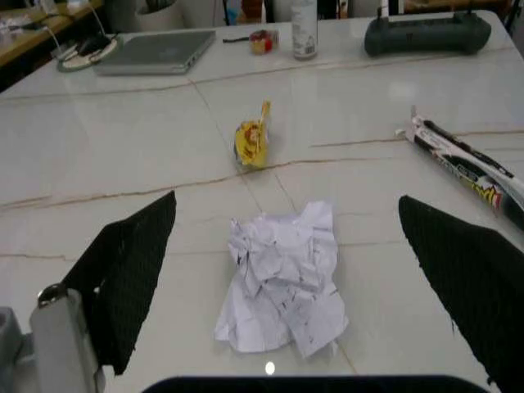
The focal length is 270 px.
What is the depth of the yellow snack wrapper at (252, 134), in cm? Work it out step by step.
Real span ≈ 4.7 cm
Opposite edges: (235, 134), (266, 135)
Span in the image = √((266 − 235)² + (135 − 134)²) = 31 px
Depth = focal length × real span / span in the image = 270 × 4.7 / 31 = 40.9 cm
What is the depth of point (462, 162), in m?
0.311
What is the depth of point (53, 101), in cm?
70.2
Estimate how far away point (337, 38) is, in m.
0.630
